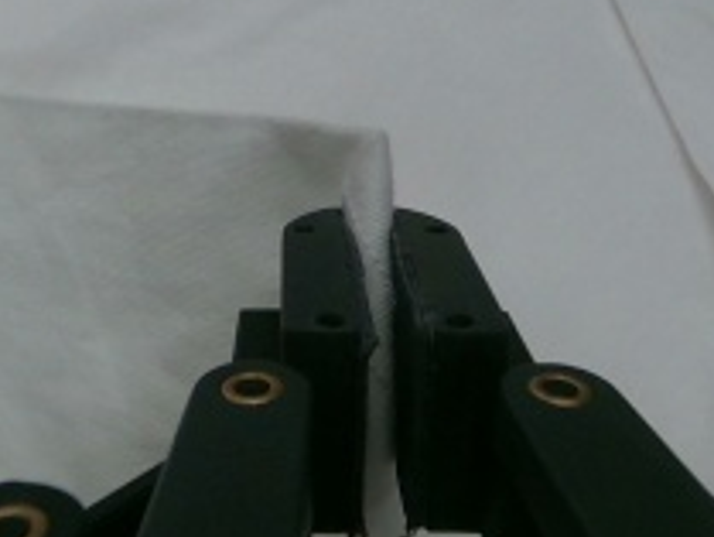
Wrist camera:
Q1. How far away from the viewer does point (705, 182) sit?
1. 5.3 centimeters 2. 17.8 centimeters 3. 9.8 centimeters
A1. 2. 17.8 centimeters

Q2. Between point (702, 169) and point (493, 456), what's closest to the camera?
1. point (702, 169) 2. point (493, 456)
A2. 2. point (493, 456)

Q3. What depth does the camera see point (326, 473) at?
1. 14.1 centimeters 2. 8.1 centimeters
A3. 2. 8.1 centimeters

